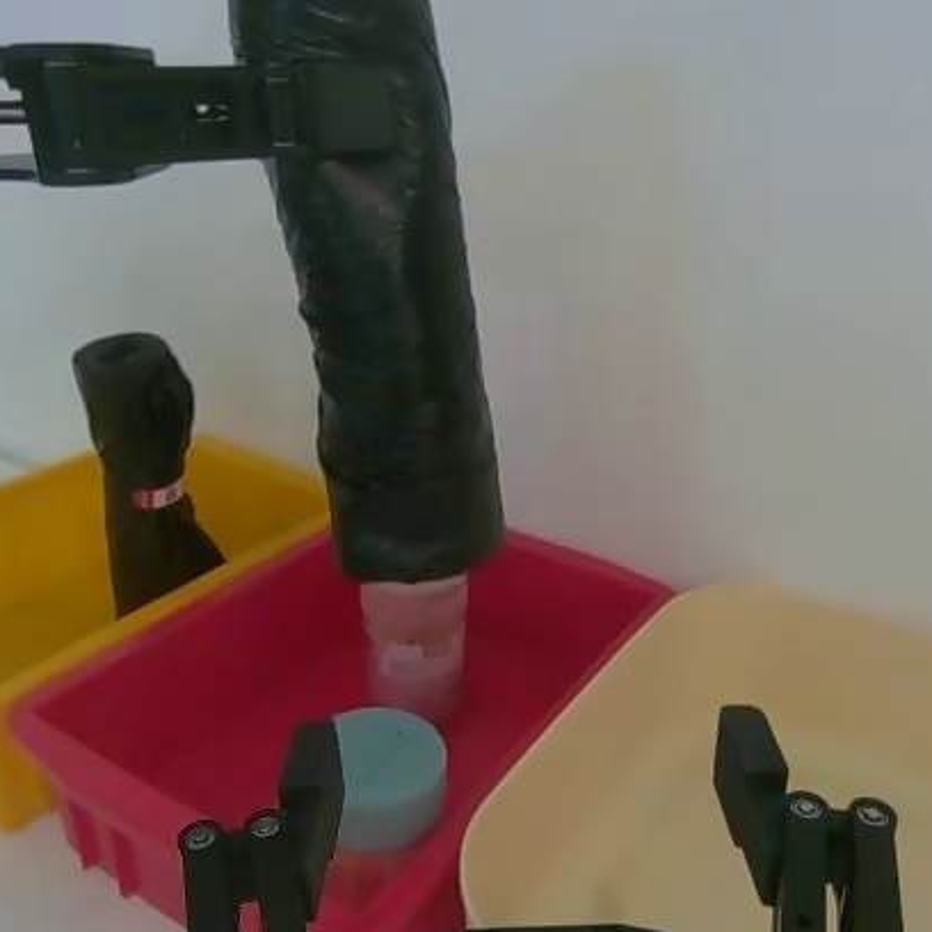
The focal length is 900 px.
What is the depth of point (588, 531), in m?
0.477
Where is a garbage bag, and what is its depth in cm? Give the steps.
Position in the image: (375, 218)
Opposite edges: (300, 296), (466, 263)
Apparent span = sqrt((466 - 300)**2 + (296 - 263)**2) = 169 px
Actual span ~ 4.3 cm
Distance from the camera = focal length * actual span / apparent span = 900 * 4.3 / 169 = 22.9 cm
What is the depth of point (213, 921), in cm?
13.5
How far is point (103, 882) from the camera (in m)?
0.355
